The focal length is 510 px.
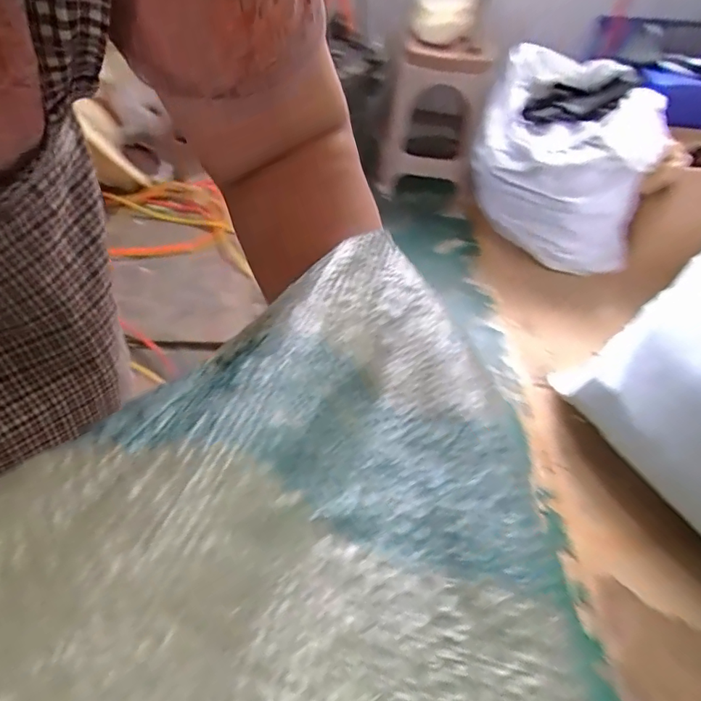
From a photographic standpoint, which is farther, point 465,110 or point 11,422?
point 465,110

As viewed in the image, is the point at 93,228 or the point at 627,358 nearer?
the point at 93,228

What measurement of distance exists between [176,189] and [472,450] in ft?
4.816

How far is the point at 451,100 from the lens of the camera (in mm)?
1539

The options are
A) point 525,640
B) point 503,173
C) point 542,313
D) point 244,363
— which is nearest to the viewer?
point 525,640

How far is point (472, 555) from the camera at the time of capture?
0.149 meters

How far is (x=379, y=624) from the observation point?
0.133m

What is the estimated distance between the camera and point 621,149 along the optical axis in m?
1.398

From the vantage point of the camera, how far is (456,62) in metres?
1.496

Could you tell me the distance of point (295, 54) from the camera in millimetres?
238

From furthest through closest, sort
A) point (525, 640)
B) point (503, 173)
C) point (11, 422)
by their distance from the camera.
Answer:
point (503, 173) → point (11, 422) → point (525, 640)

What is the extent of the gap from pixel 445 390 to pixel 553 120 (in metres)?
1.397

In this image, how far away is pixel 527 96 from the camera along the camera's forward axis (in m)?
1.414

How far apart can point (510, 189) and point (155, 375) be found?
3.522 feet

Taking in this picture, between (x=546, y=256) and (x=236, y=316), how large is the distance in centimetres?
95.1

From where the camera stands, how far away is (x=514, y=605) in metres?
0.138

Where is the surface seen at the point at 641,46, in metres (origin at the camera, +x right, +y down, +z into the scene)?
(0.802, -0.838, 1.420)

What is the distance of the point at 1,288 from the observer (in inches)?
17.41

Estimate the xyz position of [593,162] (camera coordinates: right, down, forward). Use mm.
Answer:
(644, -500, 1365)

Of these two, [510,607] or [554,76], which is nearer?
[510,607]

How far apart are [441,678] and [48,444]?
20.50 inches

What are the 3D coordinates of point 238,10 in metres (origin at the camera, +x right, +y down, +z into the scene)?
(-0.045, -0.135, 0.204)

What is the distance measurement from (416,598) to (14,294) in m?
0.457
